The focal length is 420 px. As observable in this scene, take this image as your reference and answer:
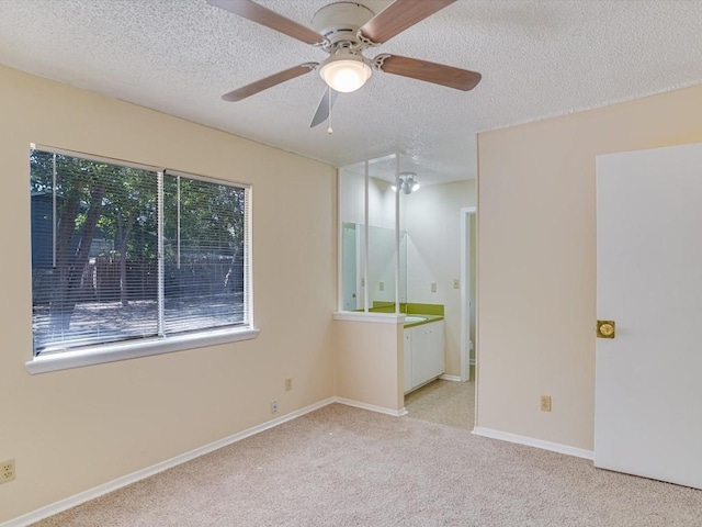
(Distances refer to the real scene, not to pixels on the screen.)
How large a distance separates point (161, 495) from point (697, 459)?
3080mm

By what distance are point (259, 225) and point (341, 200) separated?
1122mm

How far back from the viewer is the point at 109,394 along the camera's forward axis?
2.51 metres

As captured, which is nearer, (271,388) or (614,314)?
(614,314)

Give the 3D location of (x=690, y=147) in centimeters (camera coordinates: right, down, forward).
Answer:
(197, -67, 243)

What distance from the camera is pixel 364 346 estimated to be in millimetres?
3980

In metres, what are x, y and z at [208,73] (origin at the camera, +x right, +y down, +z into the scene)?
(-0.76, -1.02, 2.25)

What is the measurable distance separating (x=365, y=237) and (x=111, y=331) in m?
2.39

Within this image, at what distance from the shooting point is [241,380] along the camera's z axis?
328 centimetres

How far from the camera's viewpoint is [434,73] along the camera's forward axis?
1740 millimetres

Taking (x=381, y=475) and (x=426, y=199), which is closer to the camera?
(x=381, y=475)

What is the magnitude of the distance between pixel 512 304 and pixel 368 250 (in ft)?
5.28

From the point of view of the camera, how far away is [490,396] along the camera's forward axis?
3.22m

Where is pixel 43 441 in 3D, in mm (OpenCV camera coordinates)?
(-1647, 954, 2240)

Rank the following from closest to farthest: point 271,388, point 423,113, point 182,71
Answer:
1. point 182,71
2. point 423,113
3. point 271,388

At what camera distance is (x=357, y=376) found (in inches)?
159

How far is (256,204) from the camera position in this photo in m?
3.43

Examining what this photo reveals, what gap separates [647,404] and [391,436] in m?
1.72

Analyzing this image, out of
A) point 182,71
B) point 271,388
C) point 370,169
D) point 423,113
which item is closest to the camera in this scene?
point 182,71

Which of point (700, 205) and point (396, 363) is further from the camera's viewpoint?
point (396, 363)

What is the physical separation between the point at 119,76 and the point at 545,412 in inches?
136

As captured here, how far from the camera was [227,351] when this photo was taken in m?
3.19

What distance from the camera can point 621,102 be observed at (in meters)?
2.69
